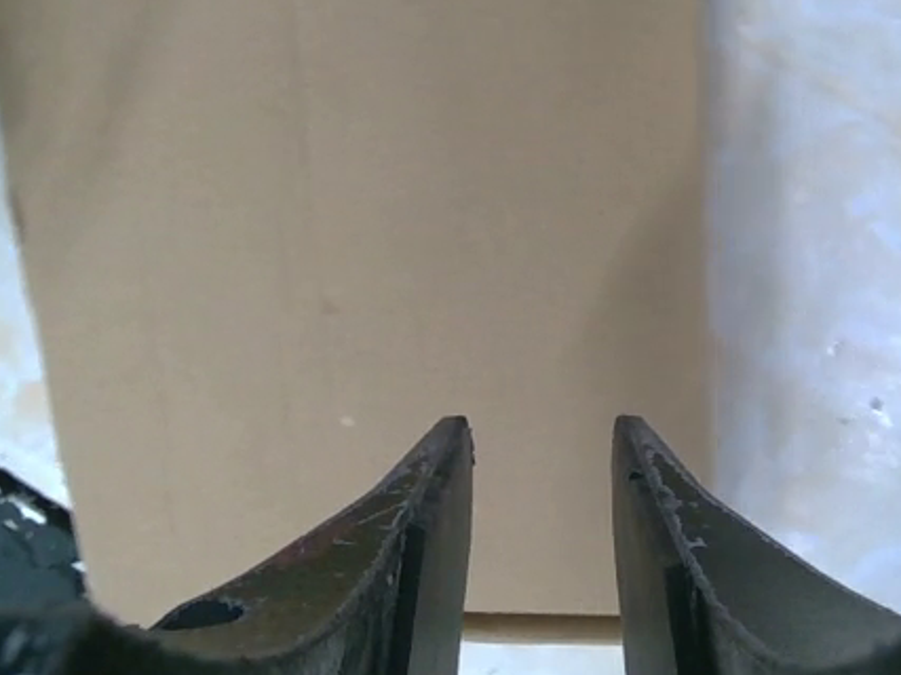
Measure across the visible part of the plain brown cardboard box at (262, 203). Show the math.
Actual size ≈ 16.2 cm
Opposite edges: (14, 207), (698, 197)
Apparent size = √((698 − 14)² + (207 − 197)²) = 684 px
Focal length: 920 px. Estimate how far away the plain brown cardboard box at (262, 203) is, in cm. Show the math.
Distance = focal length × actual size / apparent size = 920 × 16.2 / 684 = 21.8 cm
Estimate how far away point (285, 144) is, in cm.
21.3
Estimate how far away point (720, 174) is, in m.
0.22
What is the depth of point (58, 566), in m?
0.29
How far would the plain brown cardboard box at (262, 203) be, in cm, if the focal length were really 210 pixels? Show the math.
Distance = focal length × actual size / apparent size = 210 × 16.2 / 684 = 5.0 cm
